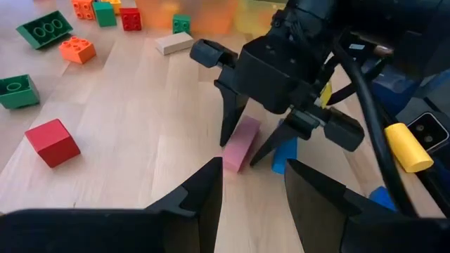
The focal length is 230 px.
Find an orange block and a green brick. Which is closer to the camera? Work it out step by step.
Orange block: pixel (77, 49), depth ≈ 32.1 cm
Green brick: pixel (19, 95), depth ≈ 25.4 cm
Depths: 25.4 < 32.1
Closer: green brick
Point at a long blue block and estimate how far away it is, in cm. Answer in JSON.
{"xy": [286, 150], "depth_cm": 26.5}
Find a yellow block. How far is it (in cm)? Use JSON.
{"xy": [415, 159], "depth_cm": 27.6}
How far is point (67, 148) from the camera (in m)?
0.226
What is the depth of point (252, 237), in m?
0.212
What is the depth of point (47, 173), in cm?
22.2
